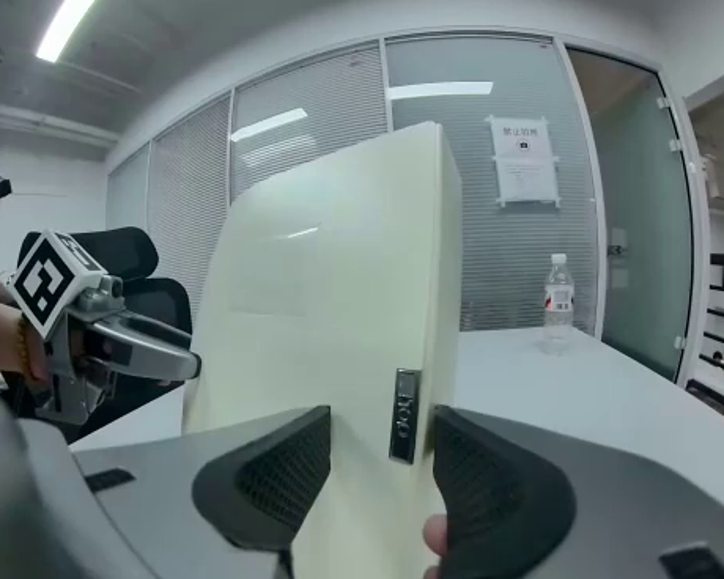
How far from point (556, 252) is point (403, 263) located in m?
1.331

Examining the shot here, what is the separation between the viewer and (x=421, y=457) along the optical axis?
0.083m

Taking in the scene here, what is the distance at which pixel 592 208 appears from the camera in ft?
2.939

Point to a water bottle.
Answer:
[559,299]

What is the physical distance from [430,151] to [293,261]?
0.313 feet

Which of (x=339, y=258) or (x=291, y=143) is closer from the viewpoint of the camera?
(x=339, y=258)

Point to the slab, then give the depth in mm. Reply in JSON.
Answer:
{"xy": [326, 370], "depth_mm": 110}

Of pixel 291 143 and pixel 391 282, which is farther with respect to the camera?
pixel 291 143

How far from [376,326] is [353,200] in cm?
6.9

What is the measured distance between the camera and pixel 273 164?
134.8 cm

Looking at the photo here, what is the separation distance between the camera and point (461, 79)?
1.001 meters

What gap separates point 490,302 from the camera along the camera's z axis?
1.127 metres

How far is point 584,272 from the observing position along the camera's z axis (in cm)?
95.6

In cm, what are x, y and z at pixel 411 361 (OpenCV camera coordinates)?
(2.0, 3.0, 9.5)

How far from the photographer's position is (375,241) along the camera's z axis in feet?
0.373

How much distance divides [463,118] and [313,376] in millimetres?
1432

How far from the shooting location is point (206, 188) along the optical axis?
1.511m

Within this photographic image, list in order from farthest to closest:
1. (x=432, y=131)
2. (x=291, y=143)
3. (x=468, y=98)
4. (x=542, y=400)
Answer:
(x=291, y=143), (x=468, y=98), (x=542, y=400), (x=432, y=131)

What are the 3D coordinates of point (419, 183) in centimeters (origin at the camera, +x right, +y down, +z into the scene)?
(2.8, -5.3, 11.1)
